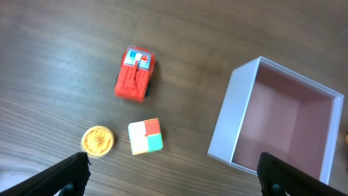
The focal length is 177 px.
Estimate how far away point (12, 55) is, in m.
0.313
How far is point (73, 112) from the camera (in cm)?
32.1
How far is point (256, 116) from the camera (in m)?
0.393
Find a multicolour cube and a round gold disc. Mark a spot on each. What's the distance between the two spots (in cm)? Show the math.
Multicolour cube: at (145, 136), depth ≈ 29.4 cm
Round gold disc: at (97, 141), depth ≈ 30.1 cm
Difference across the image ≈ 8.6 cm
Depth difference = 30.1 − 29.4 = 0.7 cm
Straight-line distance = √(difference across the image² + depth difference²) = √(8.6² + 0.7²) = 8.6 cm
